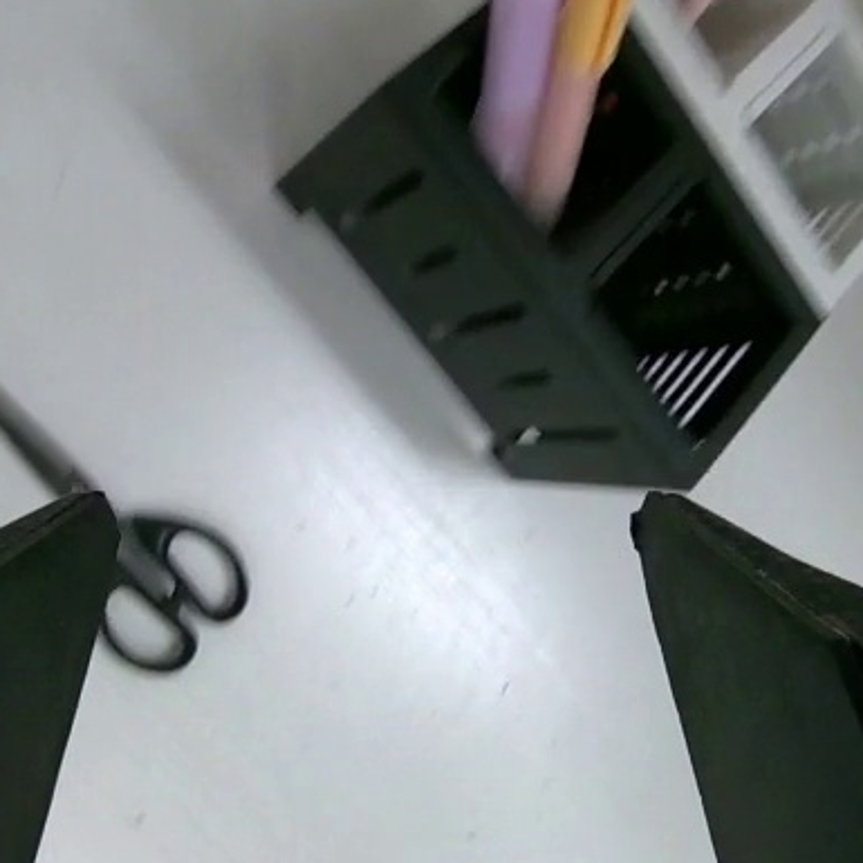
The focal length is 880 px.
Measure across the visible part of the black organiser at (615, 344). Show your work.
Actual size ≈ 14.3 cm
Edges: (441, 364), (705, 149)
Size in pixels = √((705 - 441)² + (364 - 149)²) = 340 px
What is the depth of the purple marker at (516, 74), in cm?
29.8
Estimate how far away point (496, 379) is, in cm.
38.1
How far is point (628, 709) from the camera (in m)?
0.48
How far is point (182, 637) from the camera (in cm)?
37.4
